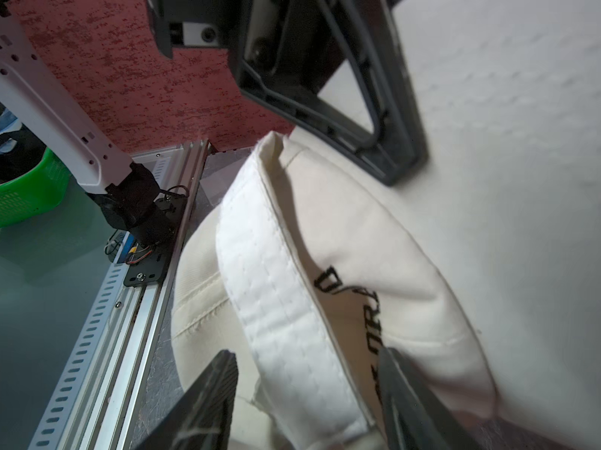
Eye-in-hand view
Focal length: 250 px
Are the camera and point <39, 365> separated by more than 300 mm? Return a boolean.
true
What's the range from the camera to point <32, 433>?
around 333 mm
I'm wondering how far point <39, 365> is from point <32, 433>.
around 90 mm
